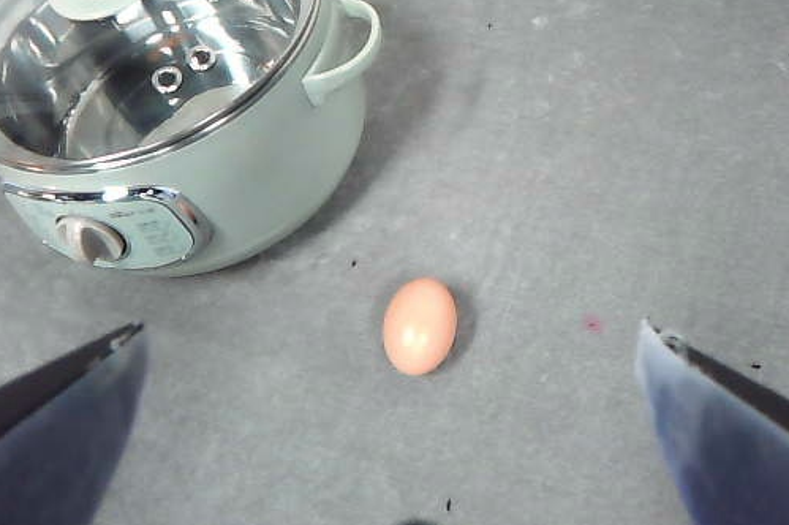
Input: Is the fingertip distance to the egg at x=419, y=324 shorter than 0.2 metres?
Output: no
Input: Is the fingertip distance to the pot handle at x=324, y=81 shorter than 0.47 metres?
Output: yes
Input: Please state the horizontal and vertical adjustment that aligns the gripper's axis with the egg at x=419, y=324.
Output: 0.006 metres to the right, then 0.137 metres down
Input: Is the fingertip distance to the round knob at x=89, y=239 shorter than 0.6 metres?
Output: yes
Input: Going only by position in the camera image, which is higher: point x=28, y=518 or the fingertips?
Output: the fingertips
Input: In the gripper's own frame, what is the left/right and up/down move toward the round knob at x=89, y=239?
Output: 0.181 metres to the left, then 0.093 metres down
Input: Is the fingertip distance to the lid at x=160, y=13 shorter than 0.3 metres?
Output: no
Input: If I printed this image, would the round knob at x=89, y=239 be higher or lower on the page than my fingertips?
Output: higher
